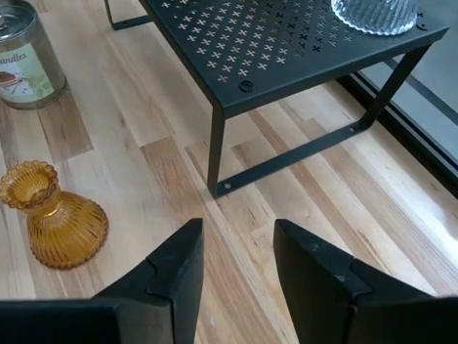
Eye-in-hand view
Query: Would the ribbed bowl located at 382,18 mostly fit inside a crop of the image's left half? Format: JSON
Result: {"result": "no"}
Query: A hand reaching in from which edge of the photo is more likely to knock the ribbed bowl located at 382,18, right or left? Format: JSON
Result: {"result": "right"}
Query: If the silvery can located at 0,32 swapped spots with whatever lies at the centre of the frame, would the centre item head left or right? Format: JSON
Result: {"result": "left"}
